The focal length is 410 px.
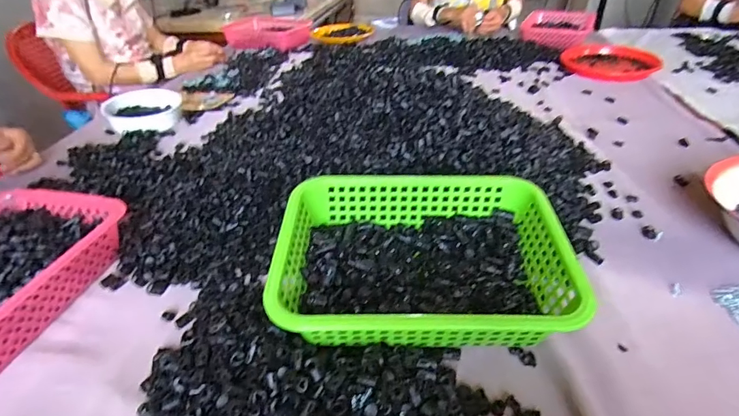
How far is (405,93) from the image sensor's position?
2.264 feet

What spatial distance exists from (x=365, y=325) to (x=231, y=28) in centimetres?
175.5

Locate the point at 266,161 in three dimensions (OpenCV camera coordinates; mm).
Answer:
(-160, -73, 638)

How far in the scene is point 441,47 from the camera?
1.39 metres

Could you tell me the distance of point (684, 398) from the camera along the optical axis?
1.260 feet

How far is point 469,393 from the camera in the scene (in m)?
0.38

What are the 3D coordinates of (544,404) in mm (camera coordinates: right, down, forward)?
(163, 182, 382)

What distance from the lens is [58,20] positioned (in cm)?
119.7

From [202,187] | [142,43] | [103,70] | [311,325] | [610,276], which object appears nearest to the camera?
[311,325]

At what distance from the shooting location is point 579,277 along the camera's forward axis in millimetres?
386

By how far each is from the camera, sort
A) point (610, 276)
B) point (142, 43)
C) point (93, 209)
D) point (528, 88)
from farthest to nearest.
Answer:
point (142, 43) → point (528, 88) → point (93, 209) → point (610, 276)

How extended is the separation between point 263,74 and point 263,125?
24.96 inches

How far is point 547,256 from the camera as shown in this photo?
0.44 meters

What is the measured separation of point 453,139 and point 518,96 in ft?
1.90

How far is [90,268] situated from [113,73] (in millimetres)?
962

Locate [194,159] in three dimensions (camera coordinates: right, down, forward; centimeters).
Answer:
(-33.2, -9.1, 77.8)

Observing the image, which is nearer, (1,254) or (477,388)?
(477,388)

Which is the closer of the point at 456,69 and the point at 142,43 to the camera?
the point at 456,69

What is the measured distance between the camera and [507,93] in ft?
3.60

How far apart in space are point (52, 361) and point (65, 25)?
1193 millimetres

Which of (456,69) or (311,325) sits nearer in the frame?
(311,325)

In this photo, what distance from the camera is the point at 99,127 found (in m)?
0.92

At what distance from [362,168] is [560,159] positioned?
34.8cm
